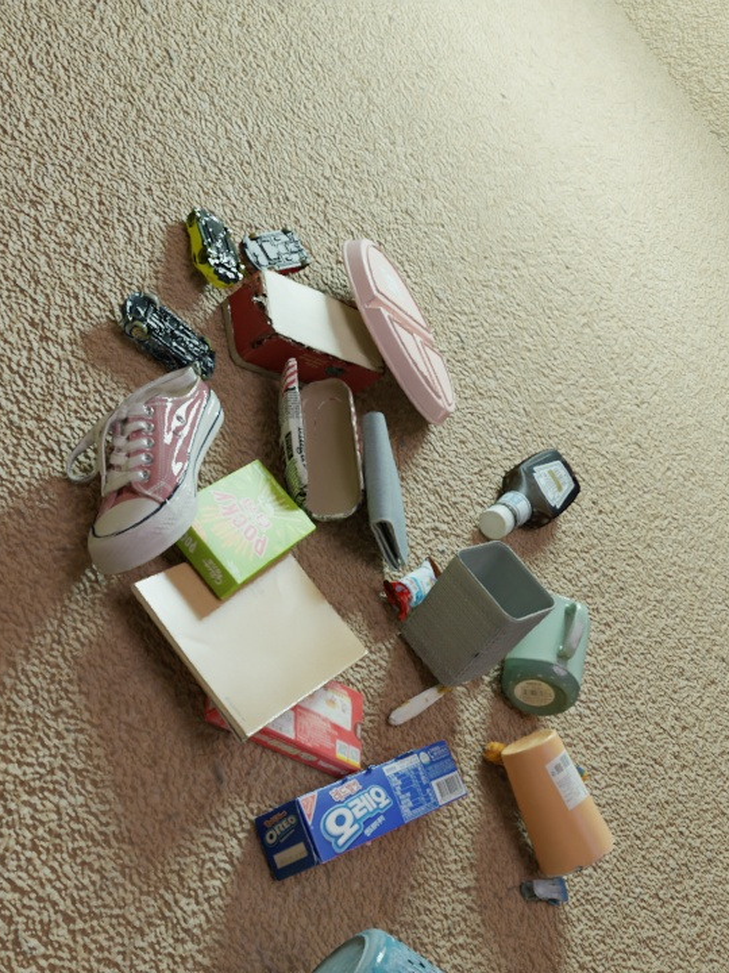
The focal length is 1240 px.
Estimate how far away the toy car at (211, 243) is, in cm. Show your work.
Edges: (201, 208), (225, 289)
Physical size ≈ 8.5 cm
Size in pixels = sqrt((225 - 201)^2 + (289 - 208)^2) = 84 px
Depth = focal length * physical size / size in pixels = 1240 * 8.5 / 84 = 125.5 cm
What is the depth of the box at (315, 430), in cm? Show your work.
Edges: (295, 358), (315, 520)
Physical size ≈ 15.6 cm
Size in pixels = sqrt((315 - 295)^2 + (520 - 358)^2) = 163 px
Depth = focal length * physical size / size in pixels = 1240 * 15.6 / 163 = 118.7 cm
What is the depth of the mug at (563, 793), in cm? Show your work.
Edges: (531, 732), (581, 867)
Physical size ≈ 13.8 cm
Size in pixels = sqrt((581 - 531)^2 + (867 - 732)^2) = 144 px
Depth = focal length * physical size / size in pixels = 1240 * 13.8 / 144 = 118.8 cm
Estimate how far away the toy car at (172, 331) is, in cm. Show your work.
Edges: (122, 302), (212, 374)
Physical size ≈ 10.5 cm
Size in pixels = sqrt((212 - 122)^2 + (374 - 302)^2) = 115 px
Depth = focal length * physical size / size in pixels = 1240 * 10.5 / 115 = 113.2 cm
